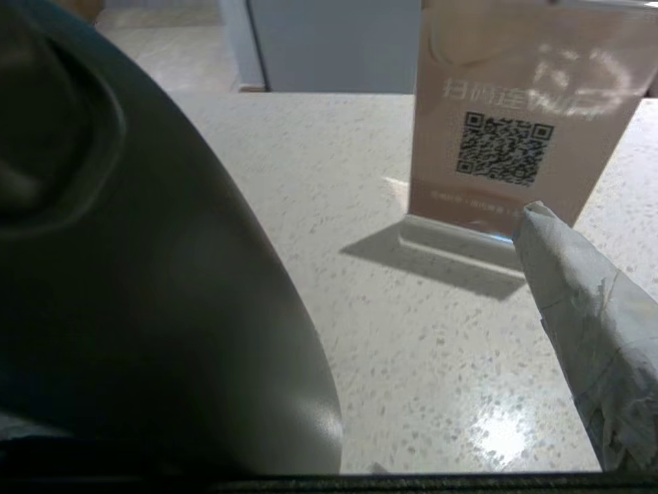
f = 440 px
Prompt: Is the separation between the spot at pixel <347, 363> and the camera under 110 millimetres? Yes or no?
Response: no

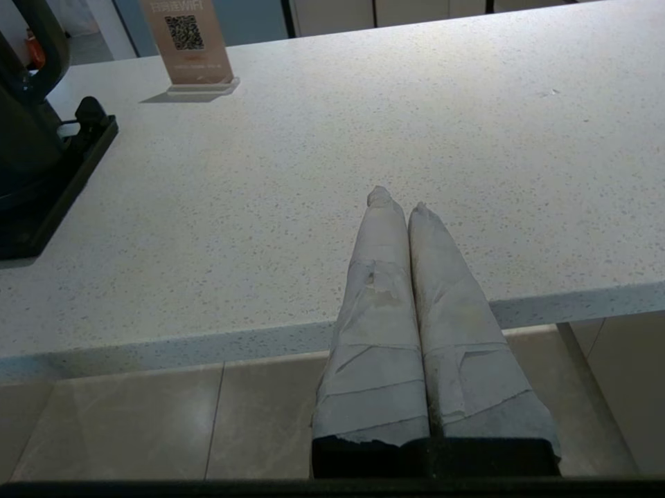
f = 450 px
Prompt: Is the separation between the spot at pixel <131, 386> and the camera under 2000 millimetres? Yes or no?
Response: yes

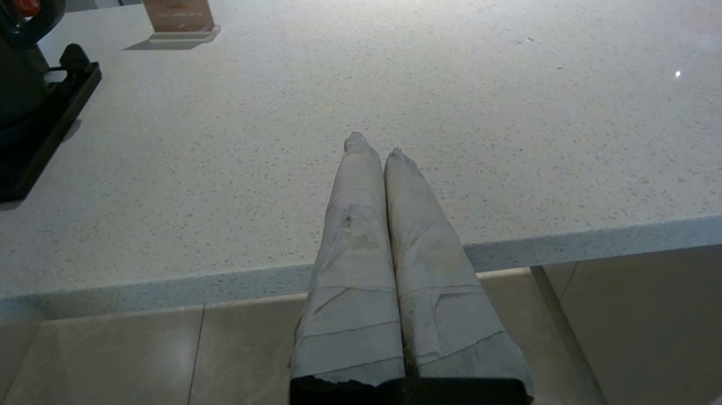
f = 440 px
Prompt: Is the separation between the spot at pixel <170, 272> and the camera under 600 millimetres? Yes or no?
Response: yes

